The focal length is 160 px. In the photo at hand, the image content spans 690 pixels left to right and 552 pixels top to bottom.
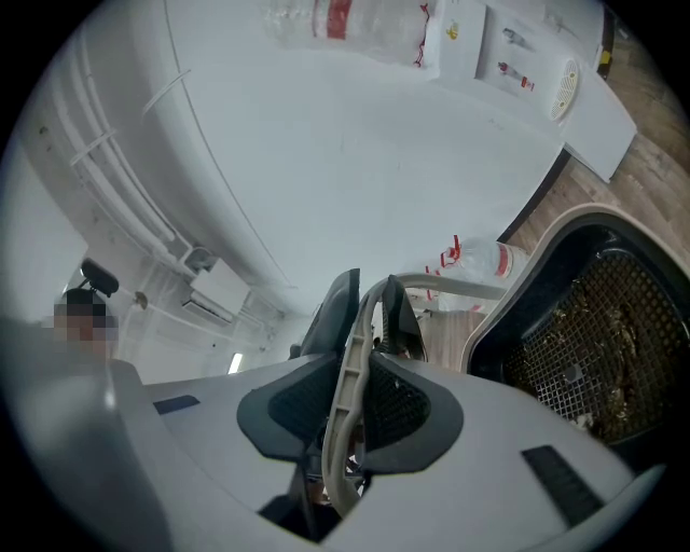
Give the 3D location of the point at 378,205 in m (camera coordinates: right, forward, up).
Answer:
(0.168, 0.969, 0.415)

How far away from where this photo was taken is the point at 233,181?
1.014m

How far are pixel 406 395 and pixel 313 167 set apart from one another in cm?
105.7

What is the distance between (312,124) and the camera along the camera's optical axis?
635 millimetres

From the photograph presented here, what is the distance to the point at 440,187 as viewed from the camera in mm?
761

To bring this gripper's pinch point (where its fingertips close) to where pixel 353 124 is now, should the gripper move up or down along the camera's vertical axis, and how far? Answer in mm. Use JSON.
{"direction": "up", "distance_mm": 742}

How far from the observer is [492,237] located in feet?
2.924

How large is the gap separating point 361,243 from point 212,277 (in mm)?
1982

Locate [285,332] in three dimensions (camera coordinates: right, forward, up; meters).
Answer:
(-1.644, 3.737, -1.495)

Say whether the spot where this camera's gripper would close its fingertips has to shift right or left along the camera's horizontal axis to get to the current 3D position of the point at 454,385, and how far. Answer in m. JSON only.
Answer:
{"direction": "right", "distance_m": 0.054}

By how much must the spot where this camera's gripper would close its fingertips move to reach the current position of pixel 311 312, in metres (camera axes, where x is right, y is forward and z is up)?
(-0.878, 3.331, -0.818)

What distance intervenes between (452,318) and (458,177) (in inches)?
53.59

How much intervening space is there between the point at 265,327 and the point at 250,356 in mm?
746

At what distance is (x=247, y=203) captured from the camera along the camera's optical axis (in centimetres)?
118.4

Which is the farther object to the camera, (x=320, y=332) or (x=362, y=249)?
(x=362, y=249)

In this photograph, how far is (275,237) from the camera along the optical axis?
1.507 meters

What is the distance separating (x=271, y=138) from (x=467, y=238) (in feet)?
4.512

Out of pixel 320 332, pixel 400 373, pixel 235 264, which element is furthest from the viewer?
pixel 235 264

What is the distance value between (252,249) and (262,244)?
0.905 ft

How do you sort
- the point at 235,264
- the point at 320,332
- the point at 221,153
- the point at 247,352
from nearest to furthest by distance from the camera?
the point at 320,332 < the point at 221,153 < the point at 235,264 < the point at 247,352

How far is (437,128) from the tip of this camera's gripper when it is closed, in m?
0.891

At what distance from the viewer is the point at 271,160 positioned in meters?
0.836

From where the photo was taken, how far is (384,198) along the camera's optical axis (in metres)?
0.922

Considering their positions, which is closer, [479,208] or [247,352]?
[479,208]

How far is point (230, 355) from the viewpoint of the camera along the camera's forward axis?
2.483m

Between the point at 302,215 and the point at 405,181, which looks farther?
the point at 302,215

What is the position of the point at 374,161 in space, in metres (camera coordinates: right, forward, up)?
(0.117, 0.745, 0.571)
